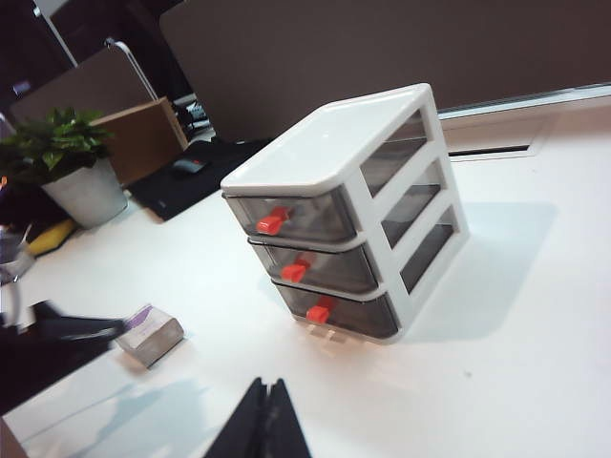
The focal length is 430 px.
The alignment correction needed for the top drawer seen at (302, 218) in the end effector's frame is 0.1 in left and 3.3 in down.
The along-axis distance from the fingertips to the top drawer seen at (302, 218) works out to 8.7 in.
